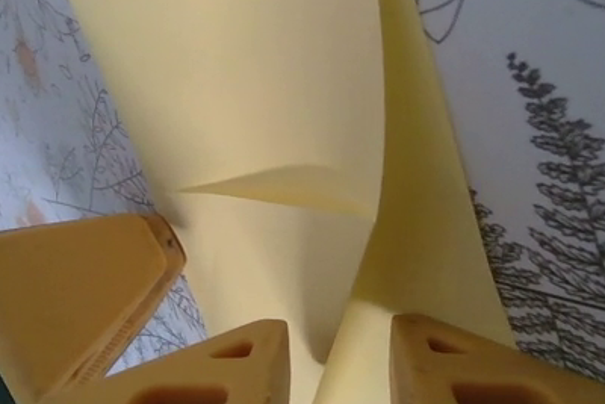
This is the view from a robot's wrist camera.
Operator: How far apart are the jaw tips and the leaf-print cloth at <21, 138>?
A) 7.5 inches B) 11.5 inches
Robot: A) 7.5 inches
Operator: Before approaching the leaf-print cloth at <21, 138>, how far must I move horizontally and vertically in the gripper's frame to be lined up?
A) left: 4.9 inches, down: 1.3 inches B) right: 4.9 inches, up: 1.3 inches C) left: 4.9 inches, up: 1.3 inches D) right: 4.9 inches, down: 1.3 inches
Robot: A) left: 4.9 inches, down: 1.3 inches
